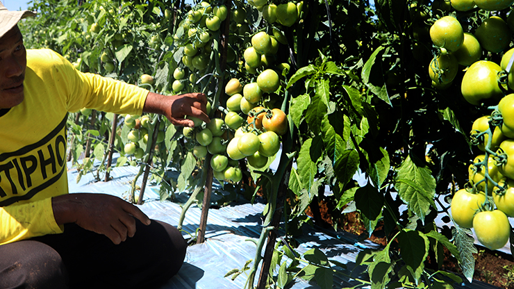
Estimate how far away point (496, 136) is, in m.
0.801
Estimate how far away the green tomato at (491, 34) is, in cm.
87.7
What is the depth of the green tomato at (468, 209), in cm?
80.4
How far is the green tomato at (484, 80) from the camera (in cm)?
80.5
